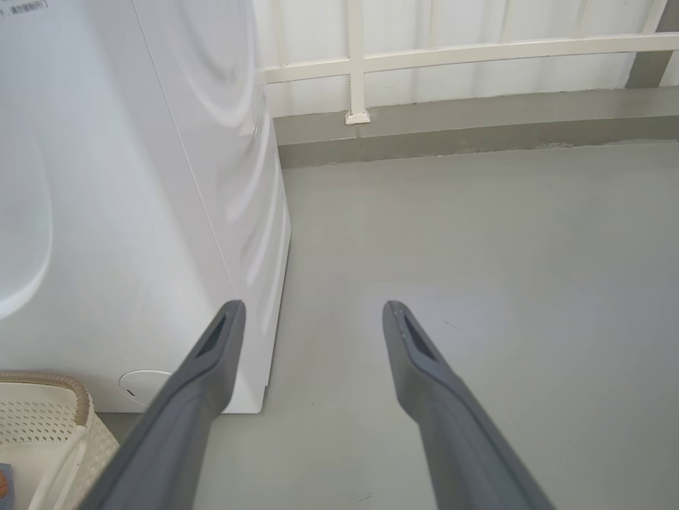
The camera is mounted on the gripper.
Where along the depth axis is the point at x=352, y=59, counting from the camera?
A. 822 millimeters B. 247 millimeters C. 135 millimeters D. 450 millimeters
A. 822 millimeters
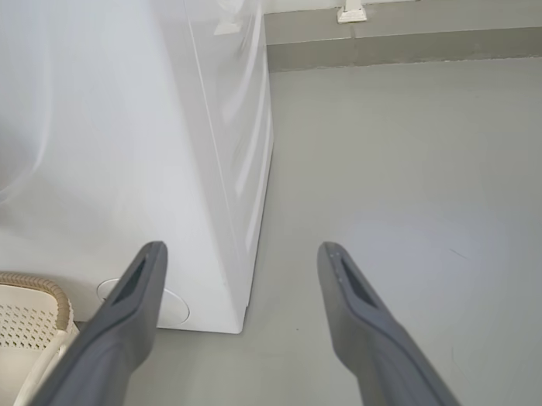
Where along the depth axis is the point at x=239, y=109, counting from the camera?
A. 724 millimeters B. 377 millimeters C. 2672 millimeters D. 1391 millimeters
B. 377 millimeters
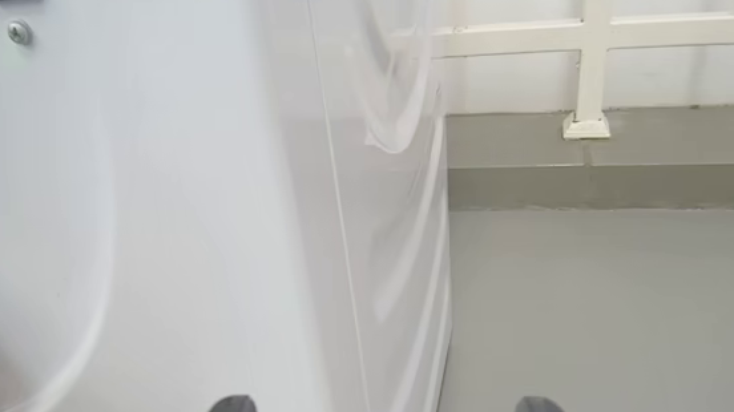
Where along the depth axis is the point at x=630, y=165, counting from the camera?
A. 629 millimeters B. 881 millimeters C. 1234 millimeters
B. 881 millimeters
